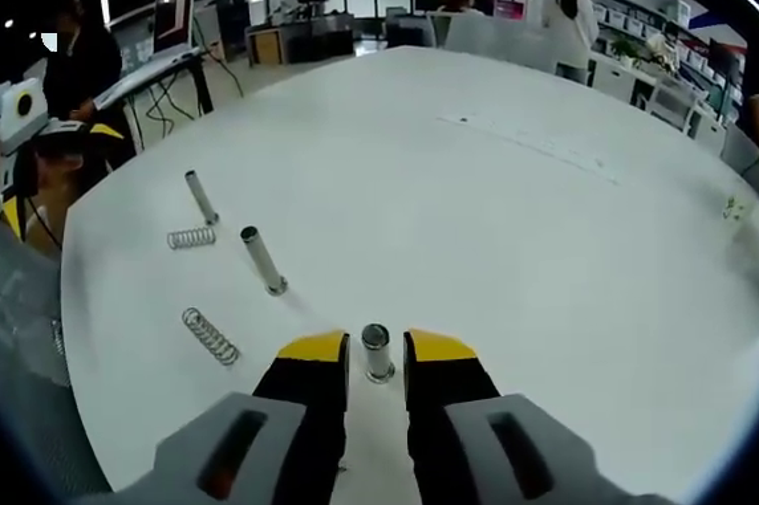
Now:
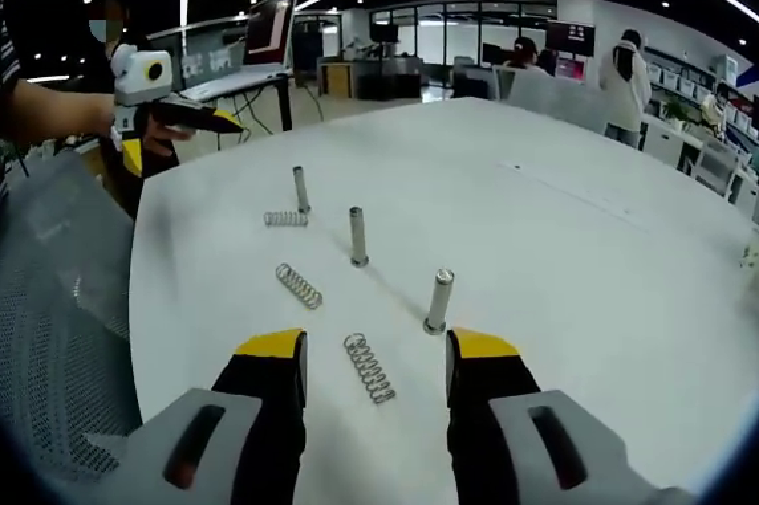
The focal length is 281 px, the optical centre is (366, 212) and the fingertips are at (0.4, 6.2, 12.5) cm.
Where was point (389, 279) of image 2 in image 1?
[314, 305]
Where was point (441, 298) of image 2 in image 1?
[377, 359]
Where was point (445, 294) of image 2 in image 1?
[380, 356]
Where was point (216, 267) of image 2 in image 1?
[128, 316]
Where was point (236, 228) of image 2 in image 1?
[143, 259]
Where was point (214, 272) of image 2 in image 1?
[126, 324]
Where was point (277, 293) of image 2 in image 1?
[190, 345]
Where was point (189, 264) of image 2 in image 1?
[102, 316]
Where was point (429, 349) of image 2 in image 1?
[374, 394]
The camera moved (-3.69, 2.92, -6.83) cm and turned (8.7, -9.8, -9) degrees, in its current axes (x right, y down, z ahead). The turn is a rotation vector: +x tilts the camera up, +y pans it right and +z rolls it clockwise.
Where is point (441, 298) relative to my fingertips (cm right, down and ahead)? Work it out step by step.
Same point in image 1: (377, 359)
Lens distortion: noticeable, but triangulation still works here
Corrected for the turn = (377, 359) rotated by (-8.7, 9.8, 9) degrees = (400, 425)
Shift in y = 425 - 298 = 127 px
Pixels from centre = 425 - 212 = 213 px
Depth = (focal length · move down - pixels from centre · move ahead) / shift = (281 · 2.92 - 213 · (-6.83)) / 127 = (820.52 - (-1454.79)) / 127 = 2275.31 / 127 = 17.9 cm
Right of the camera ≈ 5.0 cm
Down from the camera ≈ 5.9 cm
From the fingertips = (right, down, depth) - fingertips = (5.0, 5.9, 17.9) - (0.4, 6.2, 12.5) = (4.6, -0.3, 5.4) cm
Would closing now pinch that exact spot? no
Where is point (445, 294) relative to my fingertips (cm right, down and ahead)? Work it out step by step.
Same point in image 1: (380, 356)
Lens distortion: small
Corrected for the turn = (380, 356) rotated by (-8.7, 9.8, 9) degrees = (403, 423)
Shift in y = 423 - 294 = 129 px
Pixels from centre = 423 - 212 = 211 px
Depth = (focal length · move down - pixels from centre · move ahead) / shift = (281 · 2.92 - 211 · (-6.83)) / 129 = (820.52 - (-1441.13)) / 129 = 2261.65 / 129 = 17.5 cm
Right of the camera ≈ 5.2 cm
Down from the camera ≈ 5.5 cm
From the fingertips = (right, down, depth) - fingertips = (5.2, 5.5, 17.5) - (0.4, 6.2, 12.5) = (4.8, -0.7, 5.0) cm
Would closing now pinch that exact spot? no
